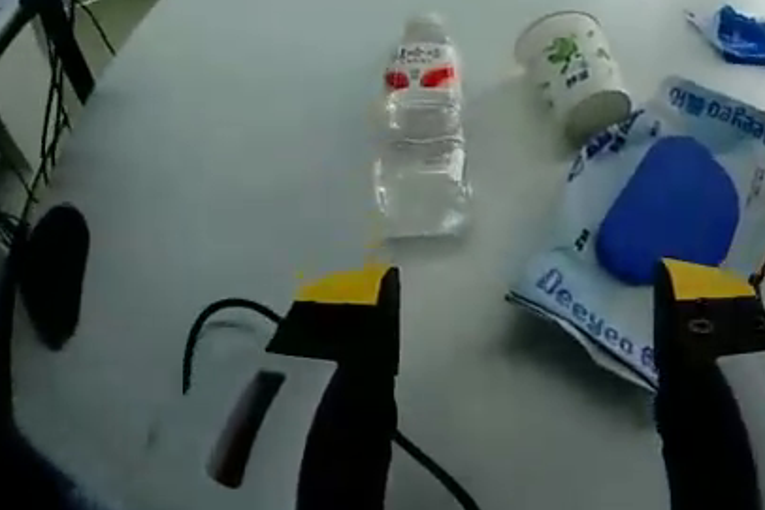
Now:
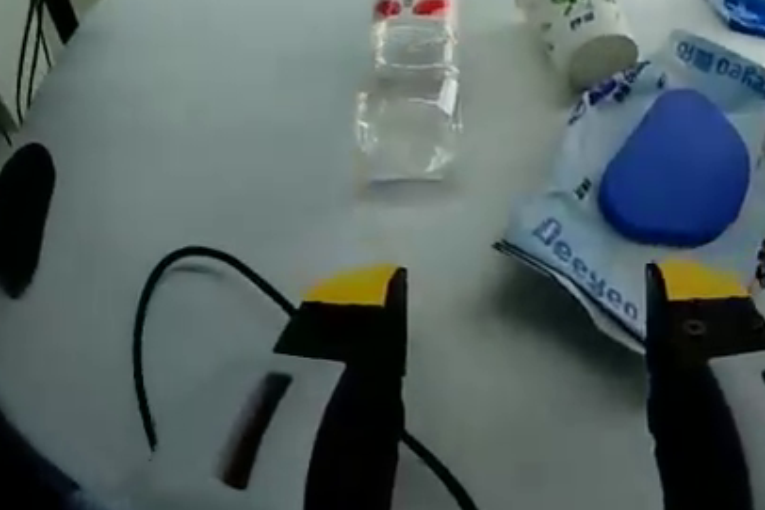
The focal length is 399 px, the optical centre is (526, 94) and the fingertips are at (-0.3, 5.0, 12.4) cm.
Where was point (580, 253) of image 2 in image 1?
[580, 298]
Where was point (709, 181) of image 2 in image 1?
[700, 222]
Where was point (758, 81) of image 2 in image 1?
[748, 121]
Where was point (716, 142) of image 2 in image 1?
[707, 184]
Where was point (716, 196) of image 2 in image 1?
[707, 236]
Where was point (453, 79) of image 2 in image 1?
[460, 149]
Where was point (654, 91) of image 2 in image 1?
[648, 139]
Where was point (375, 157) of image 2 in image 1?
[392, 217]
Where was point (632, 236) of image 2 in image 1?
[627, 280]
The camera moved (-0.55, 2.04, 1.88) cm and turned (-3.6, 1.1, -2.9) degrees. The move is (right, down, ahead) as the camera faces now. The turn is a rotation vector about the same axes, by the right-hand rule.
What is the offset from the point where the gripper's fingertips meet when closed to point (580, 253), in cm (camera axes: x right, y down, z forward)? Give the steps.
Match in image 1: (580, 298)
Lens distortion: too large to triangulate
Estimated depth ~ 15.4 cm
Right of the camera ~ 2.2 cm
Down from the camera ~ 6.5 cm
From the fingertips = (right, down, depth) - fingertips = (2.2, 6.5, 15.4) - (-0.3, 5.0, 12.4) = (2.5, 1.5, 3.0) cm
Between the fingers? no
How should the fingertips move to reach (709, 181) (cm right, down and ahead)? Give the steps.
Match in image 1: (700, 222)
Lens distortion: significant, but it mostly cancels in the depth
With the camera's turn undone = (700, 222) rotated by (3.6, -1.1, 2.9) degrees = (682, 202)
Shift in x = 682 - 709 = -27 px
Pixels from centre = 682 - 526 = 156 px
Depth = (focal length * move right - pixels from centre * move ahead) / shift = (399 * (-0.55) - 156 * 1.88) / (-27) = (-219.45 - 293.28) / (-27) = -512.73 / (-27) = 19.0 cm
Right of the camera ~ 9.6 cm
Down from the camera ~ 4.6 cm
From the fingertips = (right, down, depth) - fingertips = (9.6, 4.6, 19.0) - (-0.3, 5.0, 12.4) = (9.9, -0.4, 6.6) cm
Between the fingers? no
